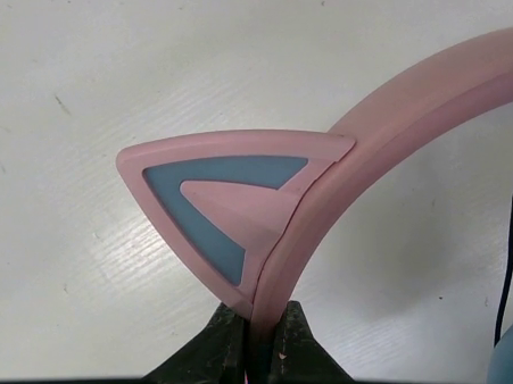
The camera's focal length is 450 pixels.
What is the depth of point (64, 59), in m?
0.30
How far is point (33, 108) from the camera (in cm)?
30.6
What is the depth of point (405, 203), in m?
0.30
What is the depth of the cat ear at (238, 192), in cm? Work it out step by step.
Actual size ≈ 3.6 cm
Edges: (154, 141), (288, 222)
Size in the image = √((288 - 154)² + (222 - 141)²) = 157 px
Distance from the camera = focal length × actual size / size in the image = 450 × 3.6 / 157 = 10.3 cm
